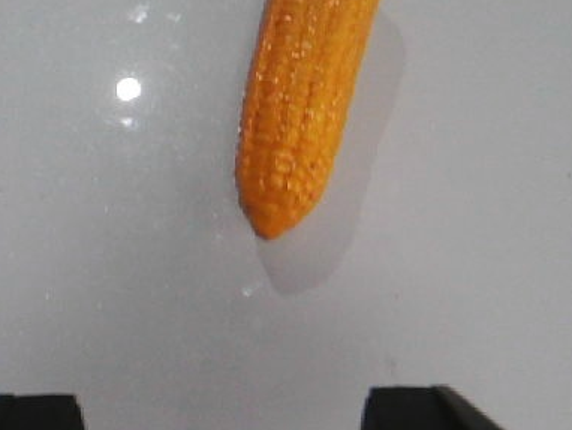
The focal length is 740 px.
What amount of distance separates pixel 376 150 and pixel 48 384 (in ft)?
0.545

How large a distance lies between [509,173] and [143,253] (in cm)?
15.5

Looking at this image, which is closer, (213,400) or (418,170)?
(213,400)

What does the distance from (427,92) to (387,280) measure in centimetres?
8.7

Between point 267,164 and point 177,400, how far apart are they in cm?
9.8

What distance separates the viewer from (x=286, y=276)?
300 millimetres

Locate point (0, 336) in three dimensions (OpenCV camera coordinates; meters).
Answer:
(-0.116, 0.049, 0.289)

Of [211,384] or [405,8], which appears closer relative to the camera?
[211,384]

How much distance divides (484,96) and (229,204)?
0.118 m

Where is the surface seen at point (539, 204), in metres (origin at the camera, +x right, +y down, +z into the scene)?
(0.101, -0.004, 0.312)

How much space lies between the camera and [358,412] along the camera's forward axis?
28.2 centimetres

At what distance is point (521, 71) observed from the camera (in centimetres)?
33.3

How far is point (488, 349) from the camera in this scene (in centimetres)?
29.1

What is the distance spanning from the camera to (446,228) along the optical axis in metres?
0.308

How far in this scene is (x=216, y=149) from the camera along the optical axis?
0.320 meters

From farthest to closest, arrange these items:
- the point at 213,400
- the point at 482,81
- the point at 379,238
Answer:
the point at 482,81, the point at 379,238, the point at 213,400

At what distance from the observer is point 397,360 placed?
289 millimetres

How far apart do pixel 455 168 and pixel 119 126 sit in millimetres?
145

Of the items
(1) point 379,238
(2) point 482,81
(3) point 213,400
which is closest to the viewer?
(3) point 213,400

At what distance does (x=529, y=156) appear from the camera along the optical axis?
319mm

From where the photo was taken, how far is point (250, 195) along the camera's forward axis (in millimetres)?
284

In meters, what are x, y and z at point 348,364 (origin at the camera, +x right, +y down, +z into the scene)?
(0.024, 0.058, 0.288)

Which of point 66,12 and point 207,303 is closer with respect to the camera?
point 207,303
